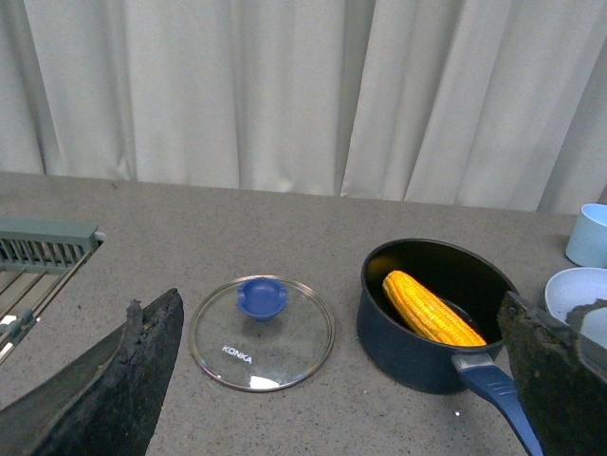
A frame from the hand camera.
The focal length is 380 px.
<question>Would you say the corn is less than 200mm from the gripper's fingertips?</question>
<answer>No</answer>
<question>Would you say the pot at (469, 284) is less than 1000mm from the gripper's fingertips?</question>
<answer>Yes</answer>
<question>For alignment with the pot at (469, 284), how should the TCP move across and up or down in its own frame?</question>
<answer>Right 194mm and down 217mm</answer>
